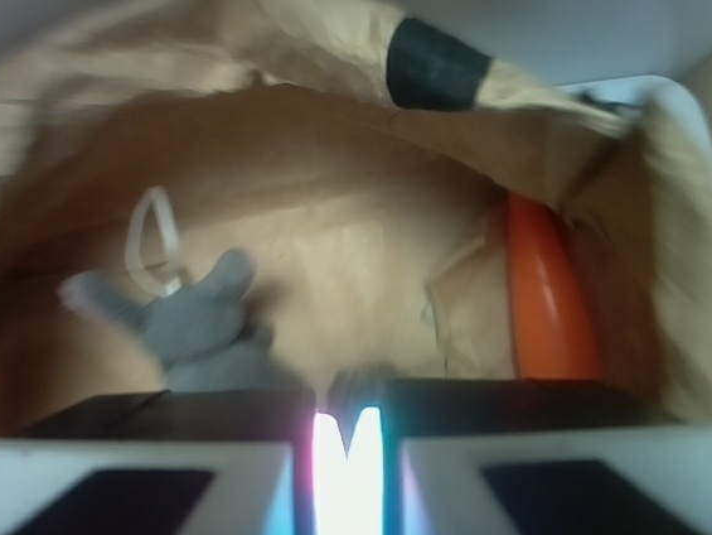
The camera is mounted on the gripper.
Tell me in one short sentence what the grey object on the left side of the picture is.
It is a grey soft toy.

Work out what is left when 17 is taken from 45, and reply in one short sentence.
Taking 17 from 45 leaves 28.

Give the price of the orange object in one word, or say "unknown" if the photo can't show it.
Unknown

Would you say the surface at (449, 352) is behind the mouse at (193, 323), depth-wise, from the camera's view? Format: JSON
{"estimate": true}

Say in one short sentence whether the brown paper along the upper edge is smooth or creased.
The brown paper is creased.

